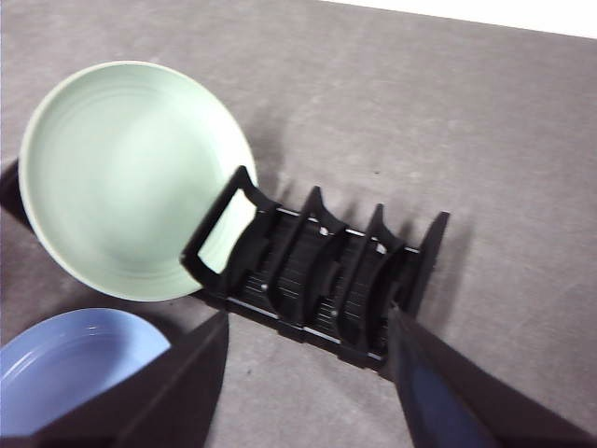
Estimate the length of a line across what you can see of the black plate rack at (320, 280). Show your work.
Actual span ≈ 18.4 cm
Edge pixels: (205, 216), (422, 296)
Span in pixels = √((422 - 205)² + (296 - 216)²) = 231 px
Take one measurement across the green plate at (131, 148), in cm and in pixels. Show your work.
Actual span ≈ 19.2 cm
Edge pixels: (77, 277), (181, 75)
Span in pixels = √((181 - 77)² + (277 - 75)²) = 227 px
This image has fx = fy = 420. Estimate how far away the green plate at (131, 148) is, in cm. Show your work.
Depth = focal length × actual span / span in pixels = 420 × 19.2 / 227 = 35.5 cm
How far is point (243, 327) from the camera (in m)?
0.375
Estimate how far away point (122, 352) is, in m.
0.370
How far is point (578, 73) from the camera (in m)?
0.499
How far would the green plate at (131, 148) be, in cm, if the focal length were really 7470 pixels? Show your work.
Depth = focal length × actual span / span in pixels = 7470 × 19.2 / 227 = 631.8 cm
